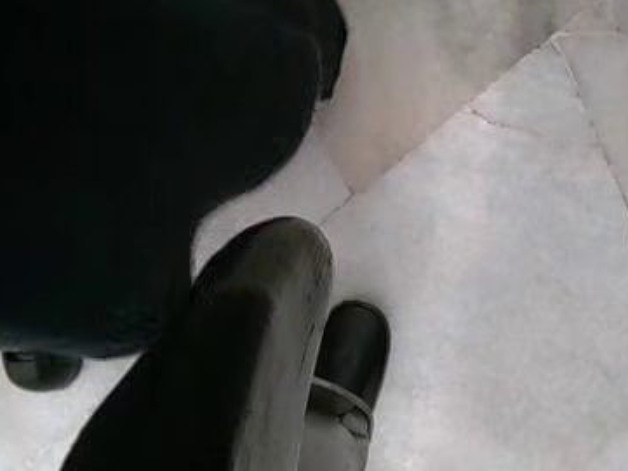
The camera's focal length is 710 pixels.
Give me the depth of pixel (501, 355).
Around 638 mm
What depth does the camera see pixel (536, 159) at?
Around 610 mm
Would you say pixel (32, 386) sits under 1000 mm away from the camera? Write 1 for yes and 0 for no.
1
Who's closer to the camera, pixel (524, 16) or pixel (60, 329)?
Pixel (60, 329)
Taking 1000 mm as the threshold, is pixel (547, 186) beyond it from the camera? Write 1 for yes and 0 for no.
0
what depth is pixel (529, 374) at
Around 635 mm
